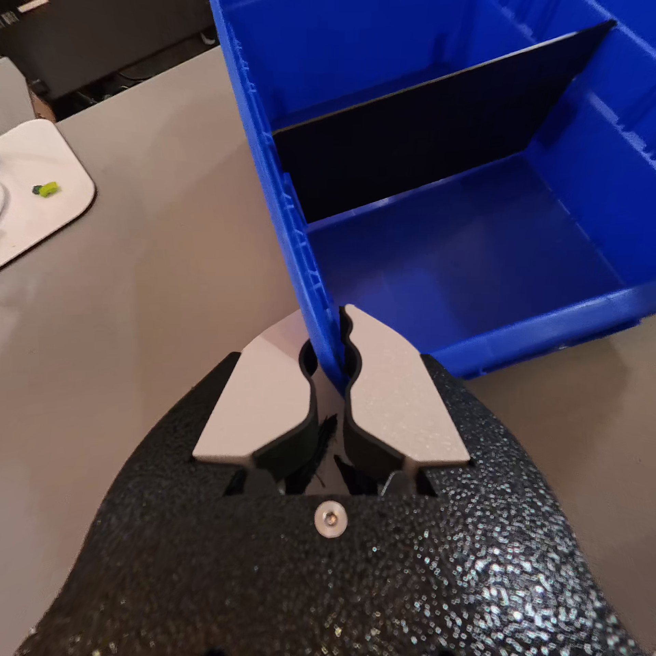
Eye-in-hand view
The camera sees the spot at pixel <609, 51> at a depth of 16 centimeters.
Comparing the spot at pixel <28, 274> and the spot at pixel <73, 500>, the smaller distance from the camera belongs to the spot at pixel <73, 500>.
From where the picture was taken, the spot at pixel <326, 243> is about 21 centimeters away.
